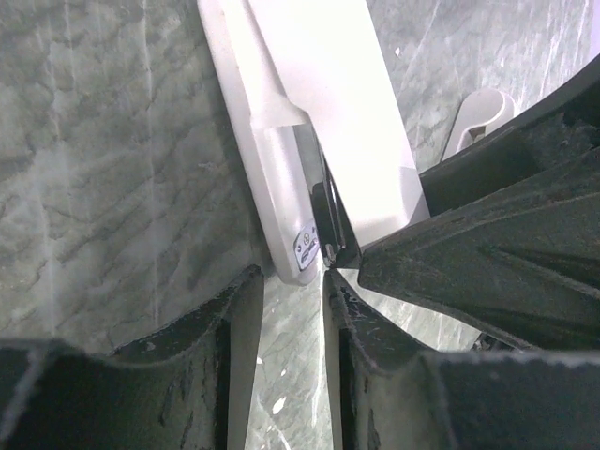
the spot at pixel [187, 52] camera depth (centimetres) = 12.0
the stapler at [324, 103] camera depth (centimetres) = 10.4
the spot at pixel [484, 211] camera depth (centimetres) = 9.8
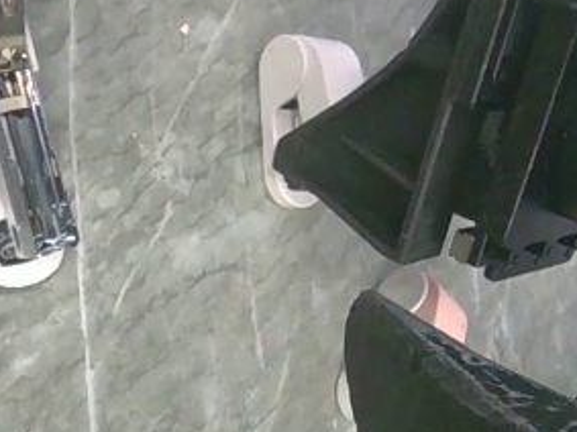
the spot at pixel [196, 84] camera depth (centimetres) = 33.1
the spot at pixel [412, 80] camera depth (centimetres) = 27.9
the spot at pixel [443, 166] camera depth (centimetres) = 26.6
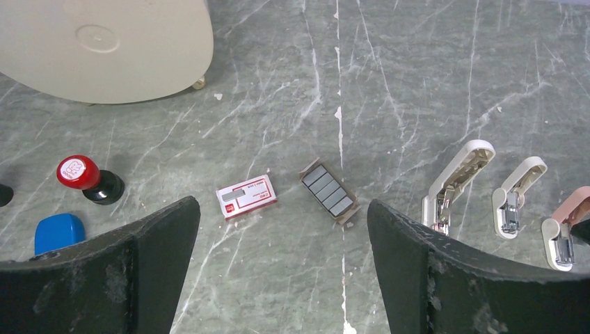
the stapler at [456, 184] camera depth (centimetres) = 36.1
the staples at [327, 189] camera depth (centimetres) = 39.8
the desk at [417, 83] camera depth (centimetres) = 47.8
